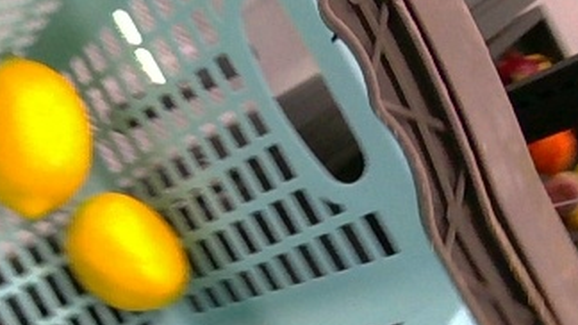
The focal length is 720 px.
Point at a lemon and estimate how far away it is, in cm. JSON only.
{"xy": [29, 124], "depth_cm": 37.0}
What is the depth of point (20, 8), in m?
0.367
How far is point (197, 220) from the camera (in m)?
0.440
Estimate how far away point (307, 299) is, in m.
0.412
